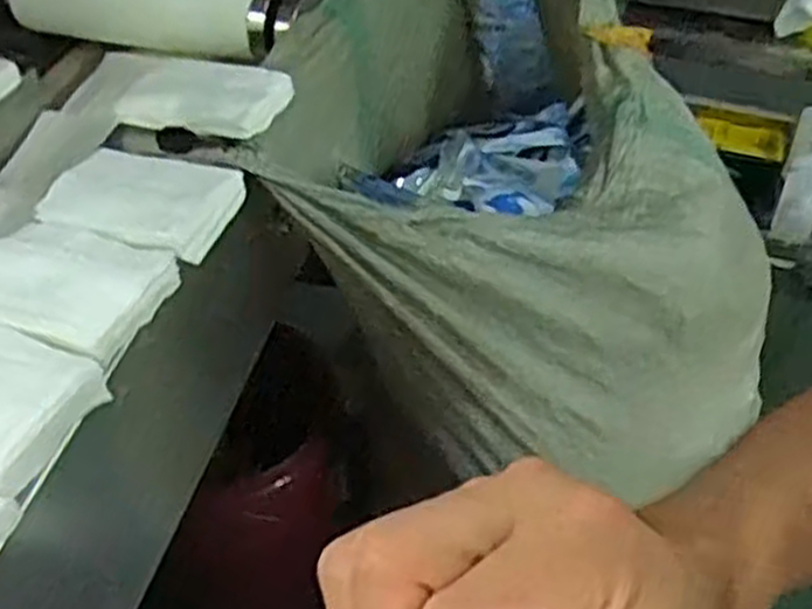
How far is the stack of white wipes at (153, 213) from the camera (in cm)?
53.9
